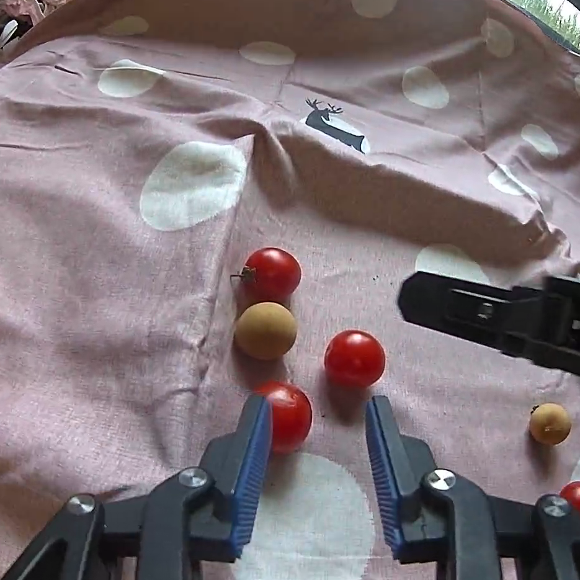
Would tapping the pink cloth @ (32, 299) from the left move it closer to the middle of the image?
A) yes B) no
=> A
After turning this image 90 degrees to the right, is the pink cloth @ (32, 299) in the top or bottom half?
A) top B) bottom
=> A
